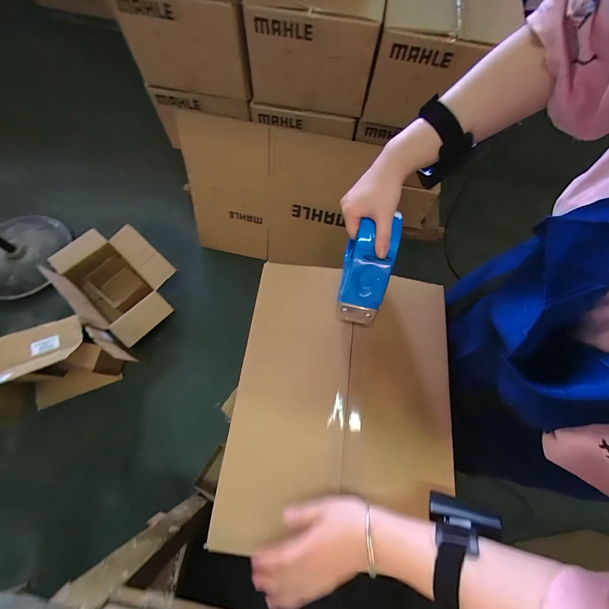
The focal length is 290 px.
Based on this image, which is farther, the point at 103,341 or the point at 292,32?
the point at 103,341

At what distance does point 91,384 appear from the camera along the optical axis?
1022mm

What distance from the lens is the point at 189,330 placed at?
1.097 m

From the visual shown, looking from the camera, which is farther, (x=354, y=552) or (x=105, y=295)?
(x=105, y=295)

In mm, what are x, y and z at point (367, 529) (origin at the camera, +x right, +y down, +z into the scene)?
(68, 242, 314)

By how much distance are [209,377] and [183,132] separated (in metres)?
0.840

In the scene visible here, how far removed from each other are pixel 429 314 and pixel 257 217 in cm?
78.6

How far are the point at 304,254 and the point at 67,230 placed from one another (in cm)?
98.5

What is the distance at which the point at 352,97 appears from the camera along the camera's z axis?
80.3 cm

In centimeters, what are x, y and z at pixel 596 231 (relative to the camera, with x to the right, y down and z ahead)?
(18.8, -4.7, 18.8)

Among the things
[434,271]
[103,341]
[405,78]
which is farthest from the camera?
[434,271]

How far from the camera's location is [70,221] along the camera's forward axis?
1.314 m

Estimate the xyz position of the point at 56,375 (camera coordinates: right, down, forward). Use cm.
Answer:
(-84.5, 24.3, 99.6)

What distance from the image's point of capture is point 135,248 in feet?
3.446

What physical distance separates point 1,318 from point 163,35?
1.129 meters

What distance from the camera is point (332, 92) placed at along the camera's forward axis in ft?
2.582

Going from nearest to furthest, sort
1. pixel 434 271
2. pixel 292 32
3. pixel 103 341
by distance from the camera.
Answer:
pixel 292 32 < pixel 103 341 < pixel 434 271

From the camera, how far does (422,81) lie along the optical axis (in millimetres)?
713

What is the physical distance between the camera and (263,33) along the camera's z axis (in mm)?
647

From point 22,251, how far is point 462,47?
1526 mm

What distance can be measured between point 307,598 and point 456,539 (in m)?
0.171

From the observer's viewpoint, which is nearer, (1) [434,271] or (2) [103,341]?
(2) [103,341]

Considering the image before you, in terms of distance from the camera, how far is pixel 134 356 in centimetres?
100.4
